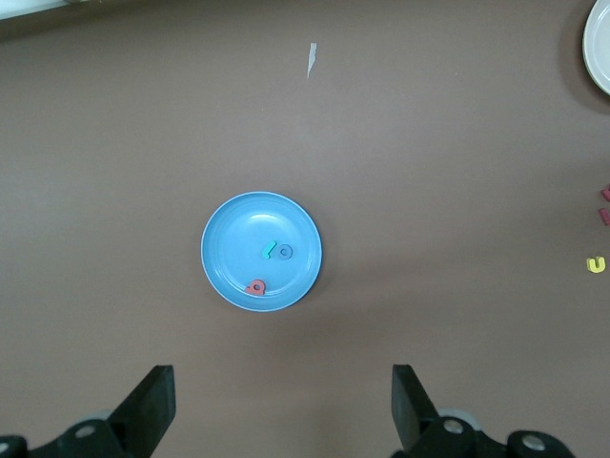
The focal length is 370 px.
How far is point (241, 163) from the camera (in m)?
0.609
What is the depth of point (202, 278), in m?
0.634
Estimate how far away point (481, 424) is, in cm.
63.0
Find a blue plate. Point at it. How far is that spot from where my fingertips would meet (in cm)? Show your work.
Where the fingertips would meet: at (284, 373), depth ≈ 16.4 cm
Blue plate: at (261, 240), depth ≈ 61.4 cm
Forward = object depth - fingertip depth = 61.4 - 16.4 = 45.0 cm
Right of the fingertips ≈ -6.7 cm
Down from the fingertips ≈ -5.0 cm
Straight-line distance = sqrt(forward^2 + right^2 + down^2) = sqrt(45.0^2 + (-6.7)^2 + (-5.0)^2) = 45.8 cm
